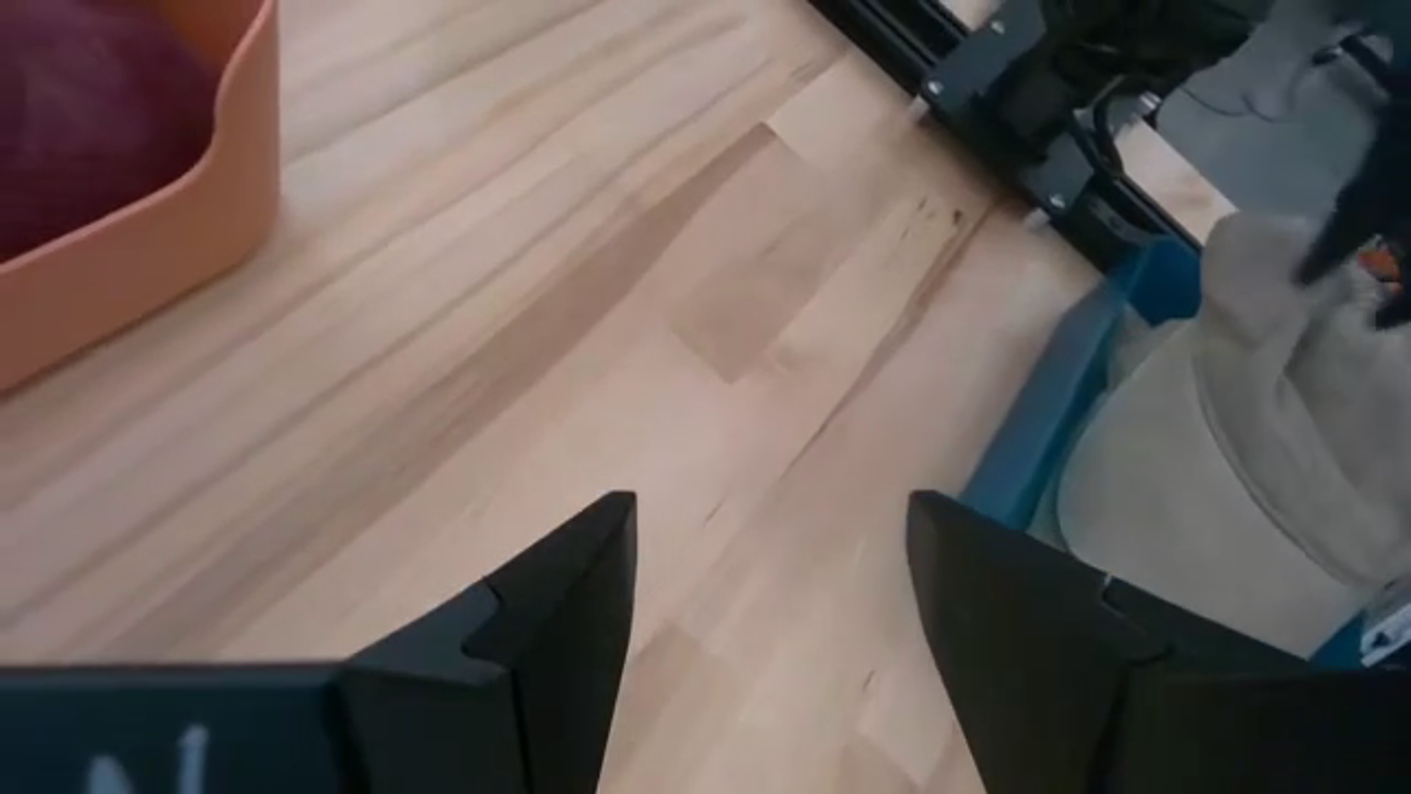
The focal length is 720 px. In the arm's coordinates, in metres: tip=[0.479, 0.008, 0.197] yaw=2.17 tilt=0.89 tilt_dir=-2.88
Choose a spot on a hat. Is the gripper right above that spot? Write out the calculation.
Hat: pixel (1304, 420)
Spot straight below the gripper: (544, 674)
Offset right in the picture ≈ 0.317 m
Offset up in the picture ≈ 0.110 m
Picture right, in the arm's axes = (cos(yaw), sin(yaw)) = (cos(2.17), sin(2.17)) = (-0.564, 0.826)
Picture up, in the arm's axes = (-sin(yaw), cos(yaw)) = (-0.826, -0.564)
Move = offset right * picture right + offset up * picture up = 0.317 * (-0.564, 0.826) + 0.110 * (-0.826, -0.564) = (-0.270, 0.200) m
Goal = tip + move = (0.479, 0.008) + (-0.270, 0.200) = (0.209, 0.208) m
Length of the move = sqrt((-0.270)^2 + 0.200^2) = 0.336 m
Lined up (within 0.02 m)? 0.336 >= 0.02, so no
